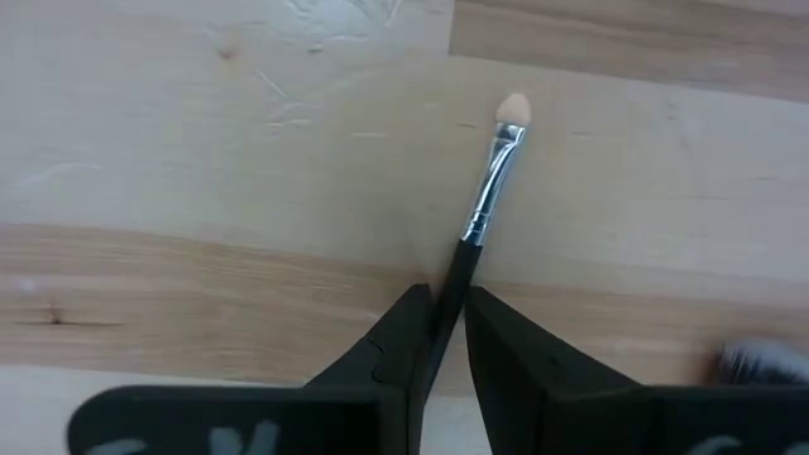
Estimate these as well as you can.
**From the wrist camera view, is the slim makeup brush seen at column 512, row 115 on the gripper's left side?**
no

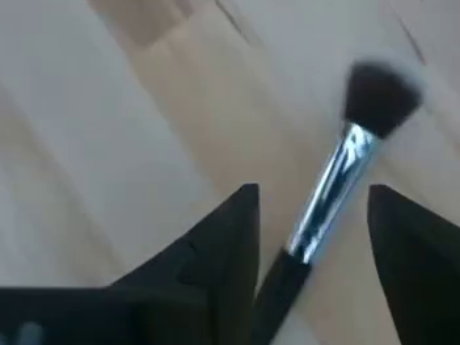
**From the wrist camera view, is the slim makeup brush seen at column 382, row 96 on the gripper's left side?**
no

